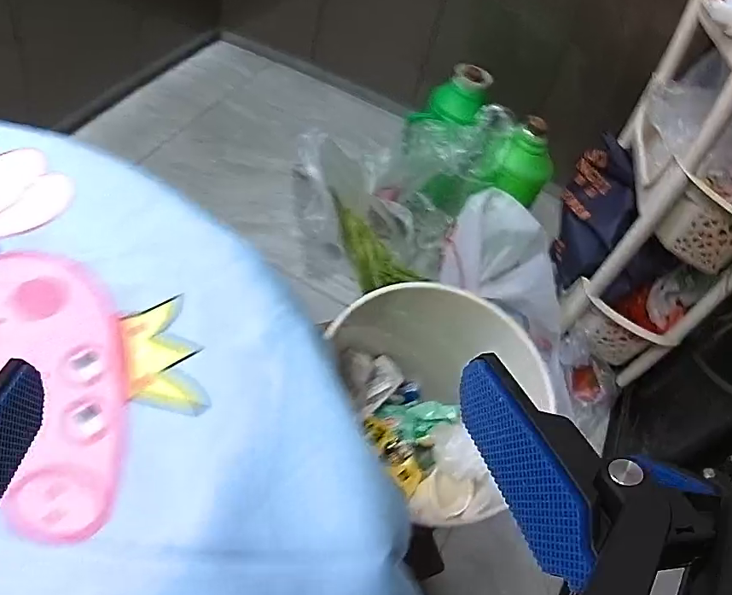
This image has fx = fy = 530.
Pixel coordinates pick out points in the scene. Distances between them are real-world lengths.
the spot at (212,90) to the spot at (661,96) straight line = 1.07 m
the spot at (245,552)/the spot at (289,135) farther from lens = The spot at (289,135)
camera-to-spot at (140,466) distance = 0.20 m
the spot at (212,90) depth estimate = 1.25 m
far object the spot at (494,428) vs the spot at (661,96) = The spot at (661,96)
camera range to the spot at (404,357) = 0.51 m
